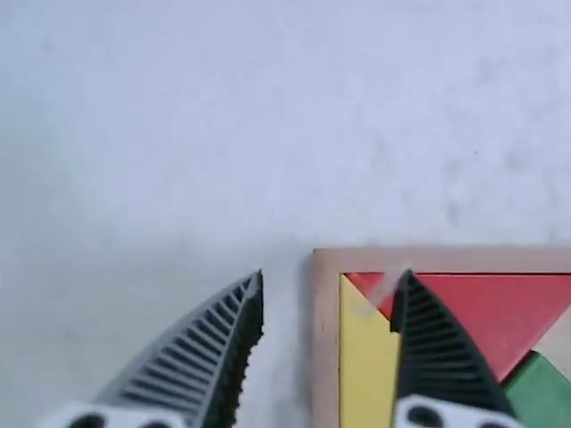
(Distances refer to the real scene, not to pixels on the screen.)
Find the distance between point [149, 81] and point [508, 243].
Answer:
Around 16.5 centimeters.
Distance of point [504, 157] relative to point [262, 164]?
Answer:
10.1 centimeters or so.
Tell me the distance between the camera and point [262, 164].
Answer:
Roughly 16.9 centimeters from the viewpoint.
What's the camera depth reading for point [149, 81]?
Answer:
17.5 centimeters, roughly.
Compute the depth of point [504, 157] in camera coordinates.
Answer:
About 16.9 centimeters from the camera.
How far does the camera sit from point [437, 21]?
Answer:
Roughly 17.8 centimeters.
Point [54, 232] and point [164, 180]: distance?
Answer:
4.9 centimeters
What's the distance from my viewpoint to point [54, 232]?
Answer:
Depth: 16.5 centimeters.
